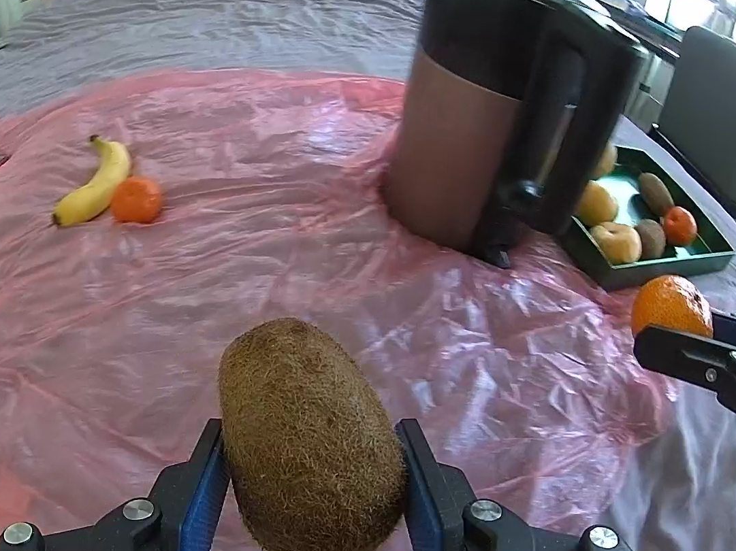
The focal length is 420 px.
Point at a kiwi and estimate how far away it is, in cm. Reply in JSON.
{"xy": [315, 460], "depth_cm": 9.0}
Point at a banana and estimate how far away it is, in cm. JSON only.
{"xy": [85, 202], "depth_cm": 32.7}
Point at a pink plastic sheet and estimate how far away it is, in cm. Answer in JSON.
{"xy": [39, 368], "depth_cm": 24.3}
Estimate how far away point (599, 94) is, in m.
0.152
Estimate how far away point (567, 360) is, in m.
0.247
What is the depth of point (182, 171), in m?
0.367
